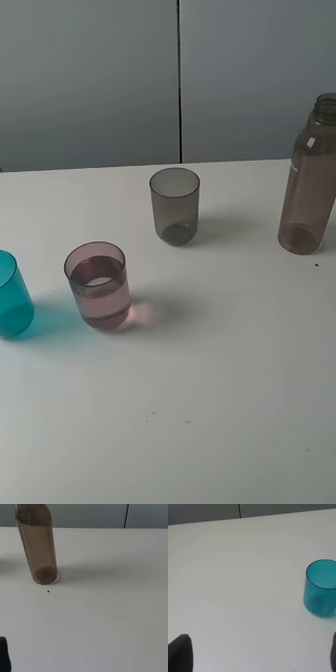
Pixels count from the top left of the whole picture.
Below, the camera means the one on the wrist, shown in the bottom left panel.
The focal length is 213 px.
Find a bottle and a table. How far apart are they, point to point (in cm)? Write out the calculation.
Bottle: pixel (38, 546), depth ~ 40.9 cm
Table: pixel (118, 592), depth ~ 49.4 cm
Gap in the image plane ~ 19.0 cm
Depth gap = 49.4 - 40.9 = 8.5 cm
Straight-line distance = sqrt(gap in the image plane**2 + depth gap**2) = sqrt(19.0**2 + 8.5**2) = 20.8 cm
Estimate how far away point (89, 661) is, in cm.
38.4
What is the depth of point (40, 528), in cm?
38.1
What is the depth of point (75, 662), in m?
0.383
